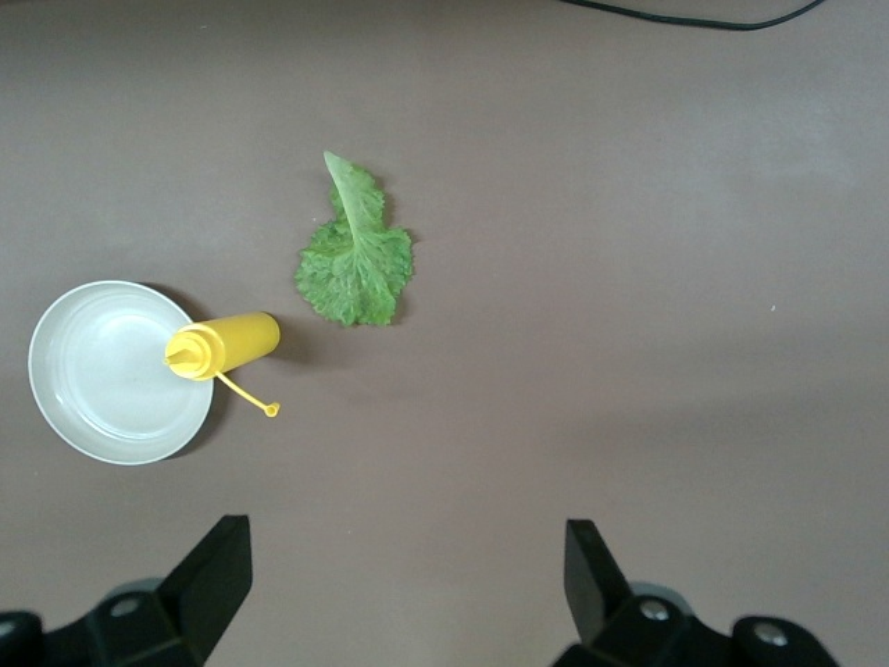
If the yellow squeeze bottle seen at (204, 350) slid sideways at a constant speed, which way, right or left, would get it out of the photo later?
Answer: right
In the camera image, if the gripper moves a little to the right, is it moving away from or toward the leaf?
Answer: away from
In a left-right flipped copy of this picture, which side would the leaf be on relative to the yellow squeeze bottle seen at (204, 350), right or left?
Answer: left
